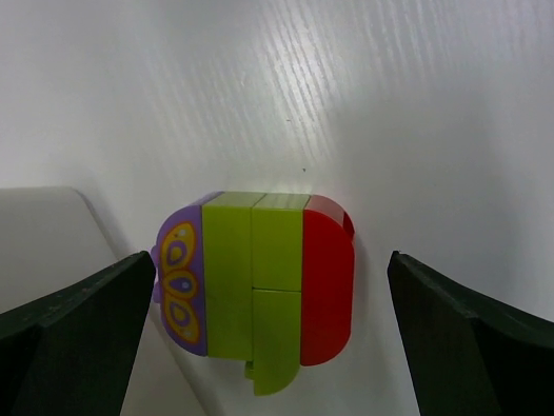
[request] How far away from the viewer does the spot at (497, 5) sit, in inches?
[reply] 5.9
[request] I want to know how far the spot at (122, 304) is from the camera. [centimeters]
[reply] 12.4
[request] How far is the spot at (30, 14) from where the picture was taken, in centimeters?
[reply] 18.2
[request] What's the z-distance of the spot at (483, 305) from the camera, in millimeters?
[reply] 93
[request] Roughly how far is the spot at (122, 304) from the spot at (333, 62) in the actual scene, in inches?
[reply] 4.6
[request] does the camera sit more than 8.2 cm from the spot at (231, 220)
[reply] Yes.
